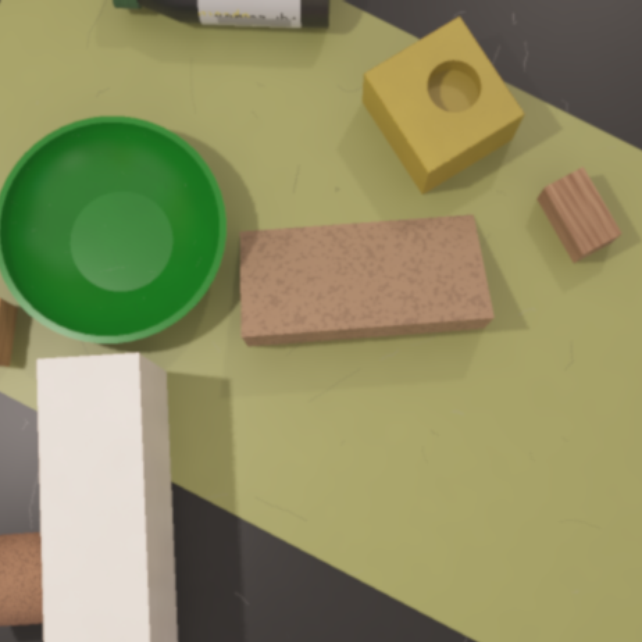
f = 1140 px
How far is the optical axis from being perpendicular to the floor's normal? 82 degrees
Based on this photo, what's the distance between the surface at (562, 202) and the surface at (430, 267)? 7.8 centimeters
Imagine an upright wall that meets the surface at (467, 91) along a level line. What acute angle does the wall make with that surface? 89 degrees
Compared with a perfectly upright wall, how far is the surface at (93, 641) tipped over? 90 degrees
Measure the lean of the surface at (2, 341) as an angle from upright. 0 degrees
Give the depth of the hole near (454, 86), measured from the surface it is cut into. 1.4 centimeters
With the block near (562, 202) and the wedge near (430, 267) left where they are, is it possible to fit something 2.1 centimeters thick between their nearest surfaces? Yes
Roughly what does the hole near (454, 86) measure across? 2.8 centimeters
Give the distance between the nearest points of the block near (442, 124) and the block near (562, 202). 3.5 centimeters
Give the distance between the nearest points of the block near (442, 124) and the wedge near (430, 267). 1.3 centimeters
